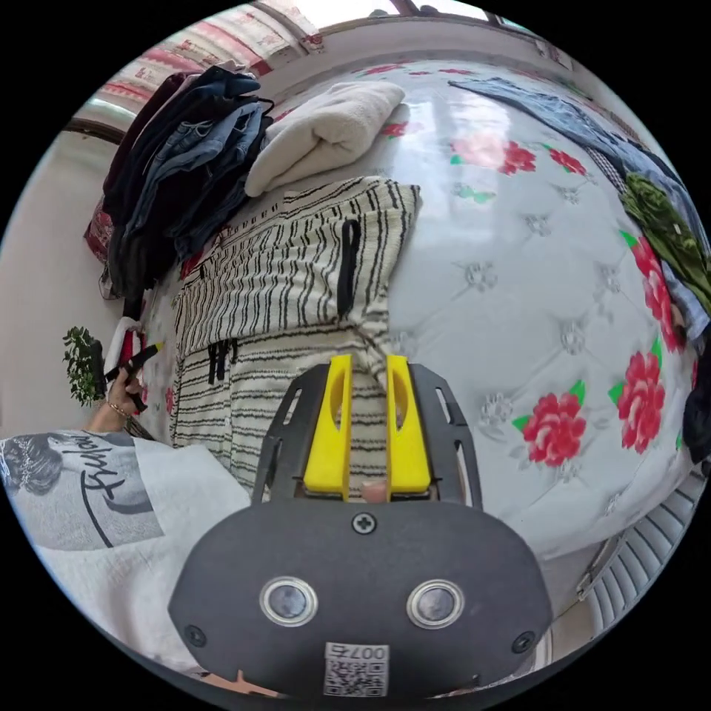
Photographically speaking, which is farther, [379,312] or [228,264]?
[228,264]

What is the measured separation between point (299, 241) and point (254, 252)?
114 millimetres

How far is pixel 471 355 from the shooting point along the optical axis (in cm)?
20.6

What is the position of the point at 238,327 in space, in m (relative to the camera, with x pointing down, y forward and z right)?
(-0.054, 0.307, -0.190)

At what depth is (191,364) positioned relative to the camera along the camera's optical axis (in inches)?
15.78

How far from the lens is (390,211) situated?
228mm

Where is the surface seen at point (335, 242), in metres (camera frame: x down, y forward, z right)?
(-0.166, 0.264, -0.028)

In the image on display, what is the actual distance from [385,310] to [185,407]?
1.729 feet

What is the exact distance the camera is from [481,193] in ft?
0.688

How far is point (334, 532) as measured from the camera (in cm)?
4.2

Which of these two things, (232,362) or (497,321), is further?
(232,362)

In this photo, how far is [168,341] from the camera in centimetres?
51.9

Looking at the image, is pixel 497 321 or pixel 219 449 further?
pixel 219 449

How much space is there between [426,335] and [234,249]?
0.460 metres

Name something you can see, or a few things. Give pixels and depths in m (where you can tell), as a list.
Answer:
- floral quilted bed (518, 296): 0.189 m
- black white striped long sleeve (296, 274): 0.271 m
- cream folded towel (326, 133)

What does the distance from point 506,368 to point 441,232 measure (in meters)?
0.186

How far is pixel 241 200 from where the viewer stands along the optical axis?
38.7cm

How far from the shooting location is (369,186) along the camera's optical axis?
0.248 m
